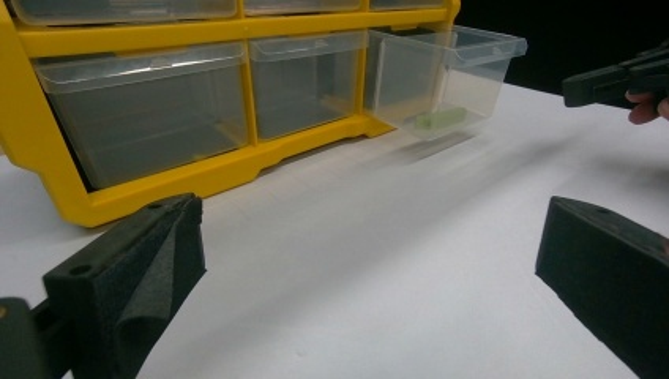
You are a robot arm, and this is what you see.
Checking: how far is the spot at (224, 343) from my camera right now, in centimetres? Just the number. 16.2
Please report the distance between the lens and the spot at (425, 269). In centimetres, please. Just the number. 20.7
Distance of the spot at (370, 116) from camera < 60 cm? Yes.
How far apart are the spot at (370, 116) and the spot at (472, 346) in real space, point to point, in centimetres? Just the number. 24.2
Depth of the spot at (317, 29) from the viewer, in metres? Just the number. 0.268
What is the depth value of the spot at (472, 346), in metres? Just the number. 0.164
